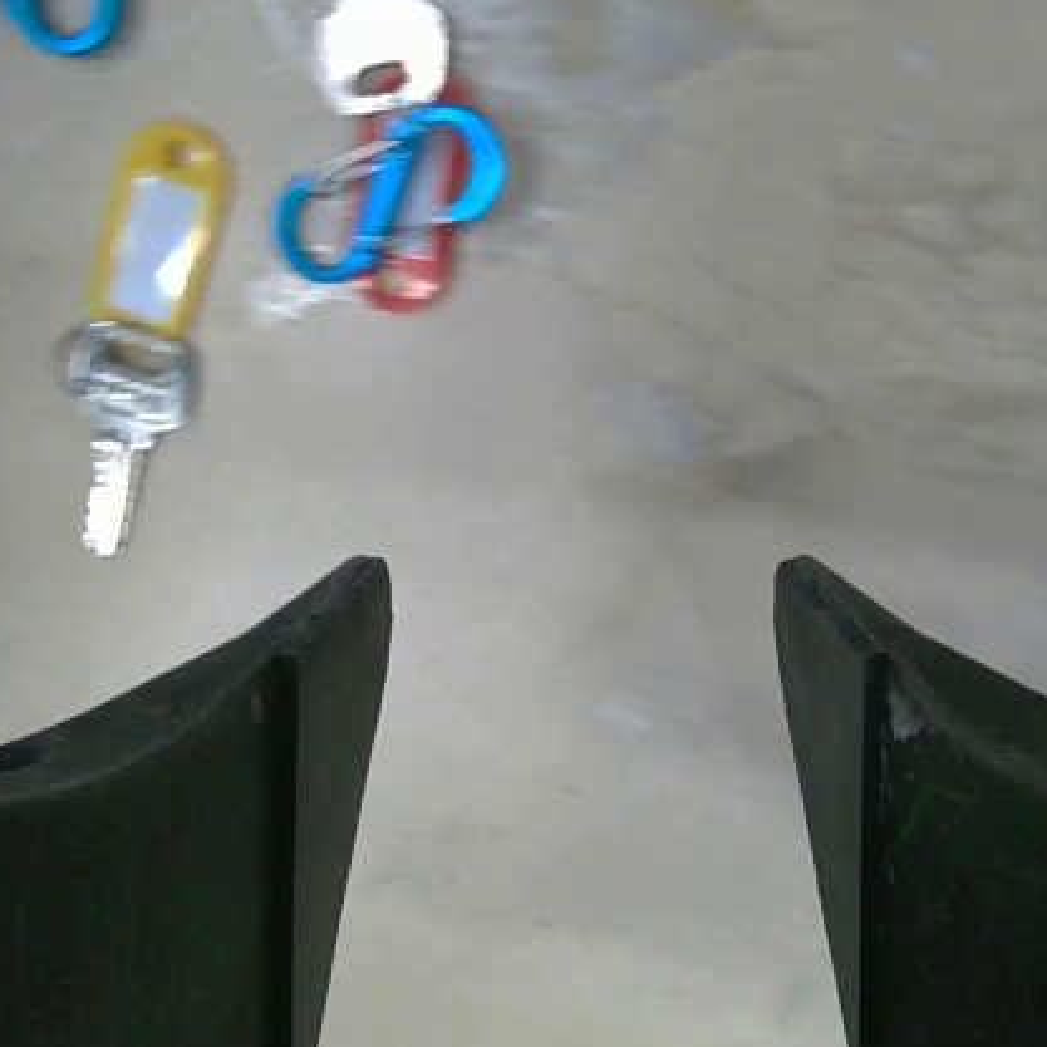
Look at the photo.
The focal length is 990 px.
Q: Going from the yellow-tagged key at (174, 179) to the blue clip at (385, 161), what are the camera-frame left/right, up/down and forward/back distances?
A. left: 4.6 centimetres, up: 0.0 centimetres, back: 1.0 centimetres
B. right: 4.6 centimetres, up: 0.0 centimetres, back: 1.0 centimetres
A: B
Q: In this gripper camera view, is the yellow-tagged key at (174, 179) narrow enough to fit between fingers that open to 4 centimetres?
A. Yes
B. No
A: A
